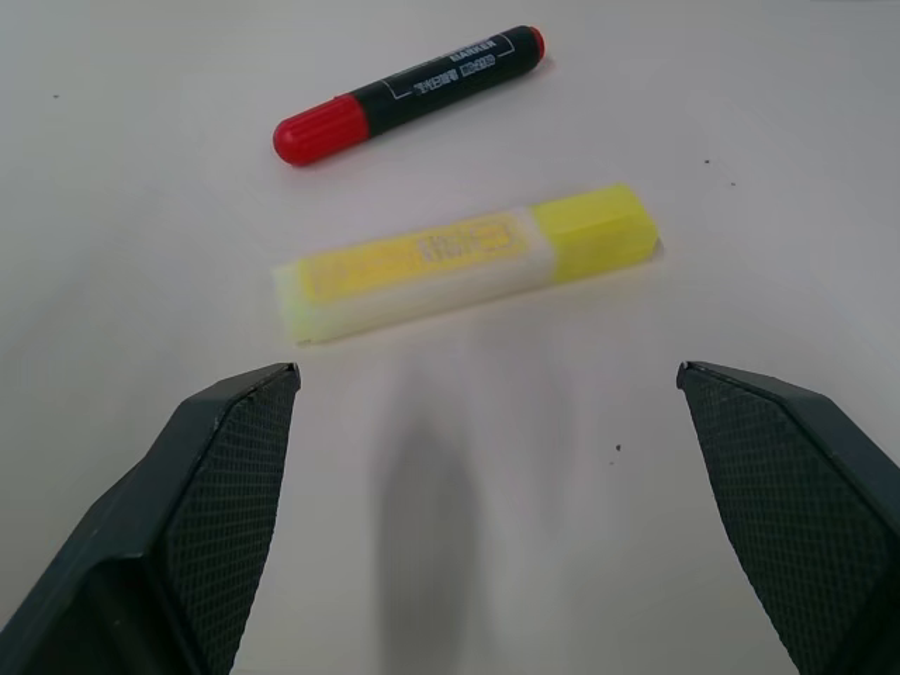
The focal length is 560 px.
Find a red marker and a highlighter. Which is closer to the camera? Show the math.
Red marker: at (407, 93), depth: about 19.2 cm
Highlighter: at (464, 262), depth: about 15.3 cm
Comparison: 15.3 < 19.2
Closer to the camera: highlighter
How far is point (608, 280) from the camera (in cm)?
16.0
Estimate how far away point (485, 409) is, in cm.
13.6
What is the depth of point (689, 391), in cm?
9.9
